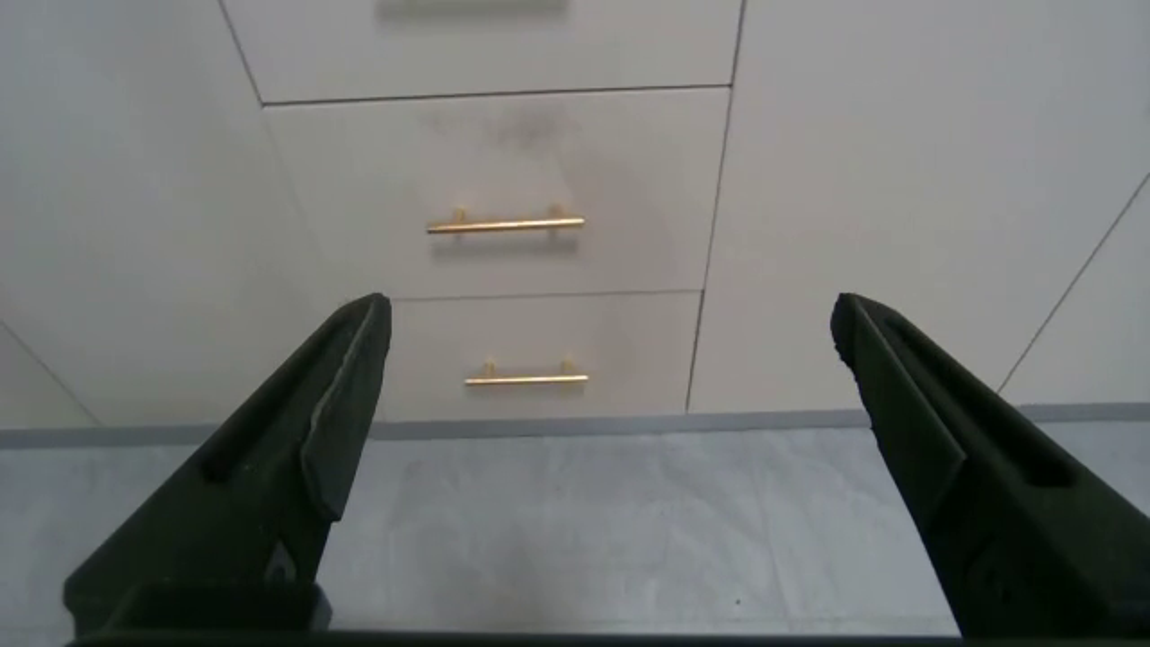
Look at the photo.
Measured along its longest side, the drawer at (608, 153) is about 38.7 centimeters.
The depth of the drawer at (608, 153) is 51.3 centimeters.
